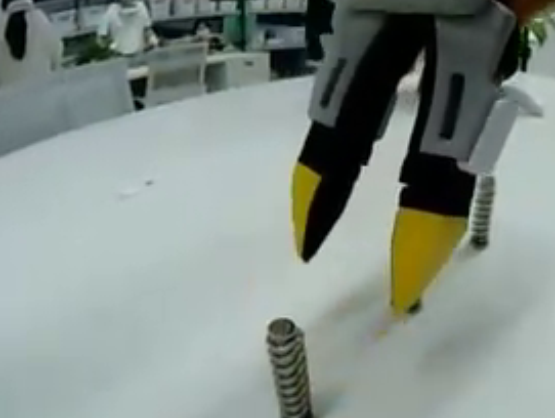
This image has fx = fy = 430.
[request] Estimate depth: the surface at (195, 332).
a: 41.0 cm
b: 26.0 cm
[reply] b
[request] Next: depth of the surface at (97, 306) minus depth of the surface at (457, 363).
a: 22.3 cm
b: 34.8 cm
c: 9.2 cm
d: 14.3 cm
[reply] c
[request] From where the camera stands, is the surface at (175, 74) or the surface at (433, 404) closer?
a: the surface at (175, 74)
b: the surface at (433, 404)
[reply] b
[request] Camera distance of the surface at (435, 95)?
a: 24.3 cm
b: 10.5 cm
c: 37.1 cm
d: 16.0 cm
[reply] d
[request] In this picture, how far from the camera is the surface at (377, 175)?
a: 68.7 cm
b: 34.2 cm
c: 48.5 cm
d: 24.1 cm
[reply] c
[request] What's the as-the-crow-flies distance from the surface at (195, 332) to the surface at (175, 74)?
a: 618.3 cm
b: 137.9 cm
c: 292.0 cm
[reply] c
